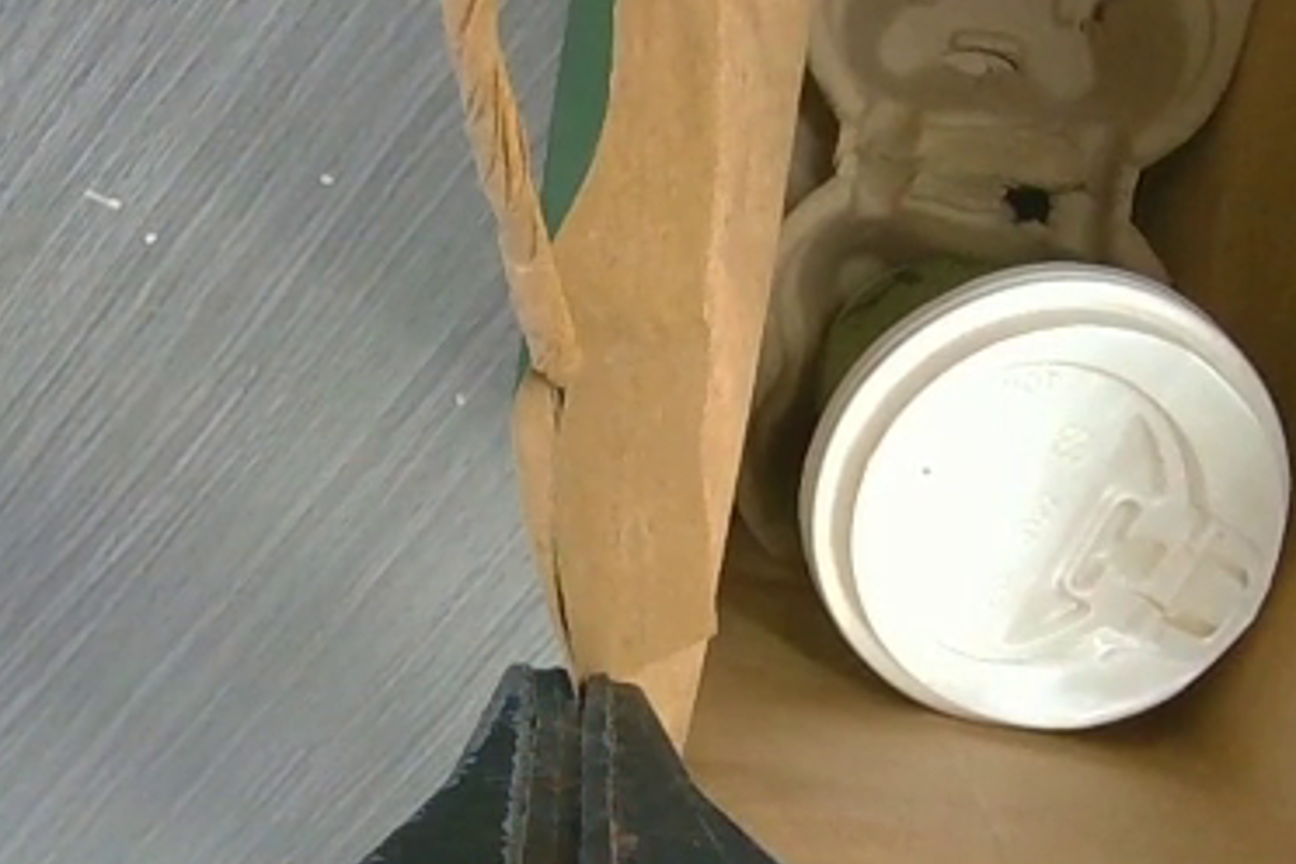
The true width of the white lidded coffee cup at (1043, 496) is 9 cm.
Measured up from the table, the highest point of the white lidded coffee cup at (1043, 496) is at 14 cm.
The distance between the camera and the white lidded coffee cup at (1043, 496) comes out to 25 cm.
